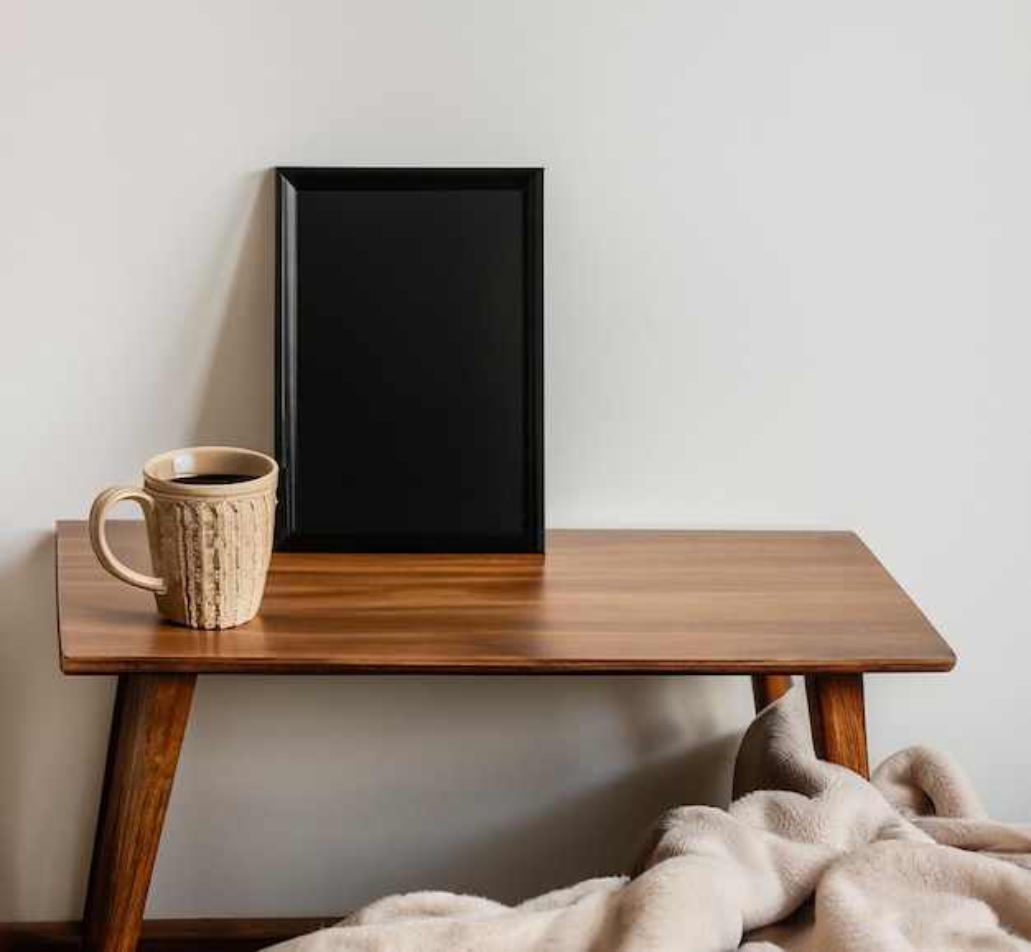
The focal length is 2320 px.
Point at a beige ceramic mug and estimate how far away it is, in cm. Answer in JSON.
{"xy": [200, 532], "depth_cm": 144.5}
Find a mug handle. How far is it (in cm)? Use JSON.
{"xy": [102, 537], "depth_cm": 145.6}
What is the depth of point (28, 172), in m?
1.623
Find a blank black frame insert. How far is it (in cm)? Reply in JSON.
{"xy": [410, 359], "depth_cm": 163.8}
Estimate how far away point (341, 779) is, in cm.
177.5
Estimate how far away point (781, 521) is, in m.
1.721
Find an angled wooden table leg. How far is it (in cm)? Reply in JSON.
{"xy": [839, 720], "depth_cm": 148.9}
